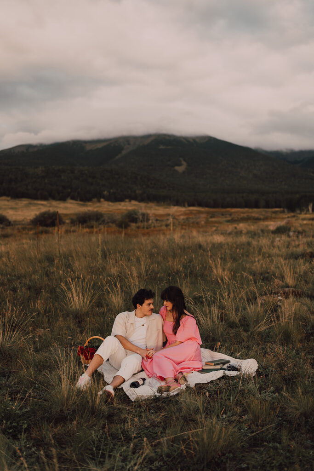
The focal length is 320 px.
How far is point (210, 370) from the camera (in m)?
3.48
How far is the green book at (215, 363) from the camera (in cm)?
356.6
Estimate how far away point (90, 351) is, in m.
3.56
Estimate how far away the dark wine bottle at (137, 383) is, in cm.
326.0
